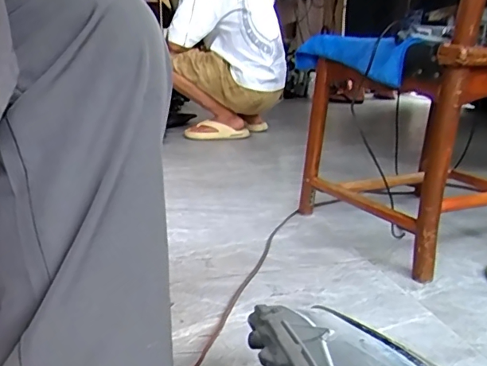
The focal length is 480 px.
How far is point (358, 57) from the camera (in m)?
0.977
